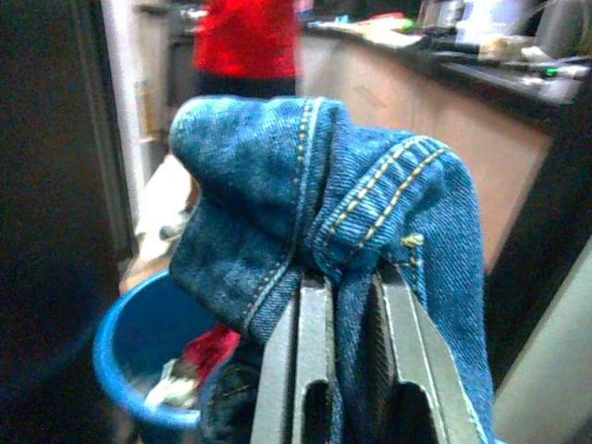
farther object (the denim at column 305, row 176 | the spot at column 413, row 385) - The denim at column 305, row 176
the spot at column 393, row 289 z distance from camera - 9.0 centimetres
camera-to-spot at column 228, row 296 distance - 11.1 centimetres
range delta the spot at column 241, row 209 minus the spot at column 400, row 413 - 4.1 centimetres
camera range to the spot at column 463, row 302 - 10.1 centimetres
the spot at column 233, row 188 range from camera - 10.8 centimetres
